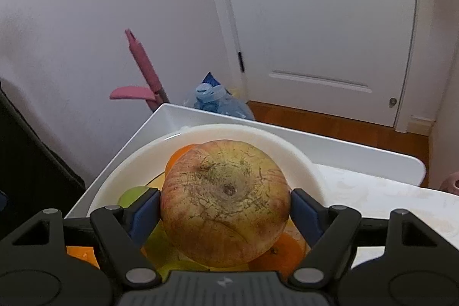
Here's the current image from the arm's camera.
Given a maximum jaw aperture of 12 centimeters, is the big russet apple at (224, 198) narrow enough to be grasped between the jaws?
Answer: yes
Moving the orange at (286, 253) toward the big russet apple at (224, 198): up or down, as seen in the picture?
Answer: up
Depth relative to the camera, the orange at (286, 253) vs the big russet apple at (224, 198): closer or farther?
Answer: farther
